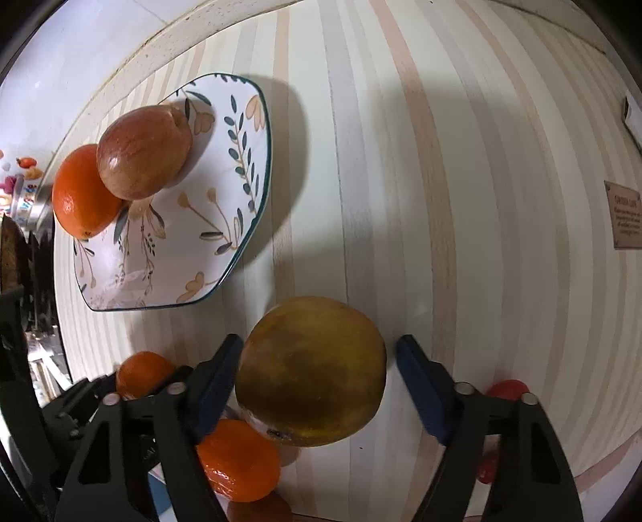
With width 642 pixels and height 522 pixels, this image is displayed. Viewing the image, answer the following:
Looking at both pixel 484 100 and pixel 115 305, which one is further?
pixel 115 305

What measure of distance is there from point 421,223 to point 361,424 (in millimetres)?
95

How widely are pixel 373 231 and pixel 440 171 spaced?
49 millimetres

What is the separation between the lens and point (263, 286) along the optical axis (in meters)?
0.139

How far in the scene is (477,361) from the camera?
10.8 centimetres

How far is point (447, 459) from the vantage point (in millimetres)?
42

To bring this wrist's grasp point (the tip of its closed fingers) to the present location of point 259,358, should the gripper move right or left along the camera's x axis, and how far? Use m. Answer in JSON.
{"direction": "left", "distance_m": 0.021}

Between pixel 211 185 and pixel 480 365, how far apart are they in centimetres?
19.0

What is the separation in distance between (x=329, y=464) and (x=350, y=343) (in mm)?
121

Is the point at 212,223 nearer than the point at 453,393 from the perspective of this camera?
No

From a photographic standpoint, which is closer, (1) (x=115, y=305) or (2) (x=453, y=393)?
(2) (x=453, y=393)

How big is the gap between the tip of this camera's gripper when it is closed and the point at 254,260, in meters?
0.059

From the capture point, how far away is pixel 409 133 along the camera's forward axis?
11.3 centimetres

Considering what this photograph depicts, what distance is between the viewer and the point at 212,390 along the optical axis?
0.243 feet

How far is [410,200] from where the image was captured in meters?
0.115

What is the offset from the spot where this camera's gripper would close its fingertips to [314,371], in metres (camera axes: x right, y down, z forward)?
(-0.003, -0.006, -0.056)

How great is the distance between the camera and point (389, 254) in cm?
12.0

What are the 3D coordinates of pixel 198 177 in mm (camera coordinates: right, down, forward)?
(-80, -63, 142)

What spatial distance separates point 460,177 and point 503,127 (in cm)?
5.1

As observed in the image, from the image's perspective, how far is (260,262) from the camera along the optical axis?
0.139 m

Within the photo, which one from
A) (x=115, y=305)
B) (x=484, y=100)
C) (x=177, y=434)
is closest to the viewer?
(x=177, y=434)

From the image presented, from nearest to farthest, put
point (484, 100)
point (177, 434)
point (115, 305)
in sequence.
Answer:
point (177, 434) < point (484, 100) < point (115, 305)

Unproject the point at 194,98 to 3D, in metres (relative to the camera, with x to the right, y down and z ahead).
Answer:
(-0.090, -0.125, 0.130)

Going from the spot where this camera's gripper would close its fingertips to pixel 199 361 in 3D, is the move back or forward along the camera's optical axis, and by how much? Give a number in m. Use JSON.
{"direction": "forward", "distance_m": 0.029}

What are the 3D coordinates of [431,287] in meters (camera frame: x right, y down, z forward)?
(0.056, 0.007, 0.115)

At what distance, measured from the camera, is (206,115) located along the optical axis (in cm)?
13.6

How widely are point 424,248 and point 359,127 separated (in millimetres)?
75
